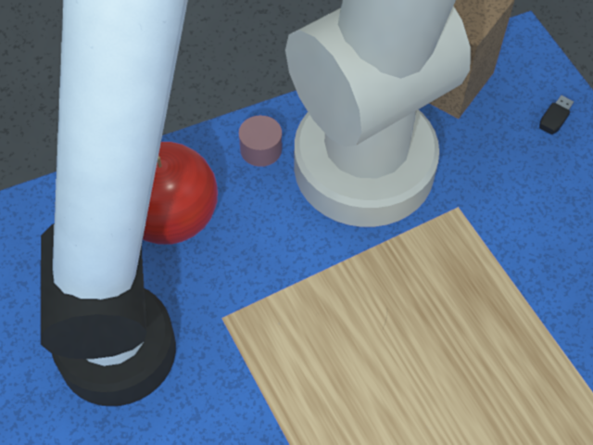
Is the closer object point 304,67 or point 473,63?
point 304,67

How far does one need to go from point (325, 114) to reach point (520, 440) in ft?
0.839

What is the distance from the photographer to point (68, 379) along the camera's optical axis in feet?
1.970

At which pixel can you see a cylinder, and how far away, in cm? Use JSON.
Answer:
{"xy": [260, 141], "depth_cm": 71.2}

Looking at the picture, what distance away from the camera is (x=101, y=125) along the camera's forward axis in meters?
0.393

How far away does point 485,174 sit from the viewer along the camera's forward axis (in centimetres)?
72.4

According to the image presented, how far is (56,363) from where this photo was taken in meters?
0.605

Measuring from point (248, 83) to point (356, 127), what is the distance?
1.385 metres

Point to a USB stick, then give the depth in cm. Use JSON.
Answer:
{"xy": [556, 115], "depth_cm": 74.4}

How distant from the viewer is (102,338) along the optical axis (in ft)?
1.785

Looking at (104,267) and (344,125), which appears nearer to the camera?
(104,267)

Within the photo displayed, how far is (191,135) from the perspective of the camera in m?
0.742

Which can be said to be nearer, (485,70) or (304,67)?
(304,67)

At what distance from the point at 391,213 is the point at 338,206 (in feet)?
0.133

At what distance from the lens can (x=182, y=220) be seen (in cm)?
64.4

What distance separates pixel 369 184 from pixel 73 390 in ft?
0.830

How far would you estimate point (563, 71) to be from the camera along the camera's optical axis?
2.560 ft

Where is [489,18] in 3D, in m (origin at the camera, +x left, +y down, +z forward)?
(-0.147, -0.155, 0.691)

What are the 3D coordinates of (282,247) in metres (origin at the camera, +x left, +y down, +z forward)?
(0.011, 0.019, 0.688)
